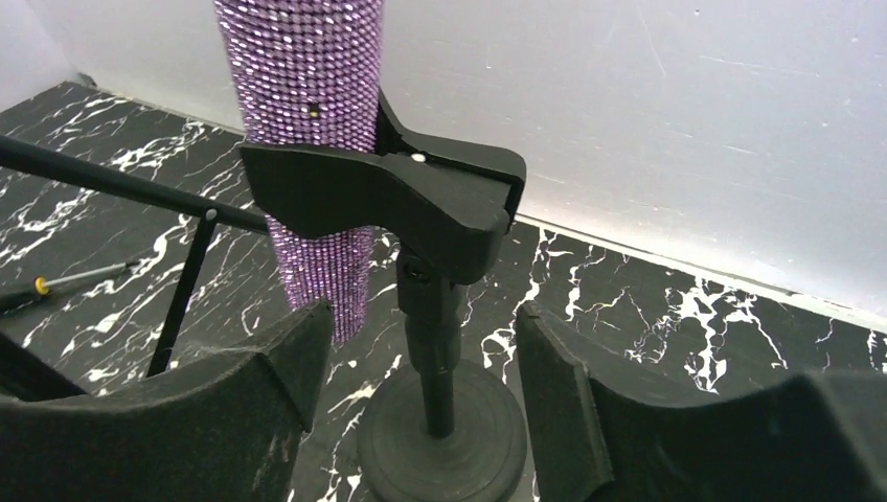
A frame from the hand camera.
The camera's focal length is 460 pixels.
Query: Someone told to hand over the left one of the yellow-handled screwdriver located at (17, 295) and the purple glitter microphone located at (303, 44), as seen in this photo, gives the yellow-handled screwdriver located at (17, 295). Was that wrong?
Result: no
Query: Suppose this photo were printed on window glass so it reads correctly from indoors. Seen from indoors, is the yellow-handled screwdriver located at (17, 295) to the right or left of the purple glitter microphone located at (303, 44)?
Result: left
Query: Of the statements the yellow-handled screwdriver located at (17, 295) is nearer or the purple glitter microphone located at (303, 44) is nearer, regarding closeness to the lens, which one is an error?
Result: the yellow-handled screwdriver is nearer
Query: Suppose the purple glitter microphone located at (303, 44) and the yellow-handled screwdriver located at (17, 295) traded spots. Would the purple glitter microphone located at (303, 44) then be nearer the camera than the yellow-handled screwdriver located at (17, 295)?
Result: no
